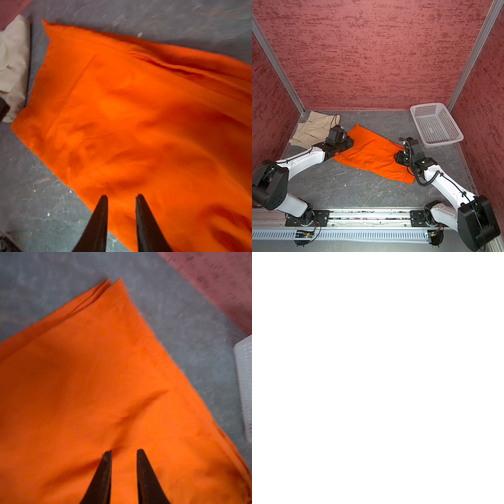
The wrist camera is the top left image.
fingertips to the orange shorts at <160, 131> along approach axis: 0.087 metres
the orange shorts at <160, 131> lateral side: right
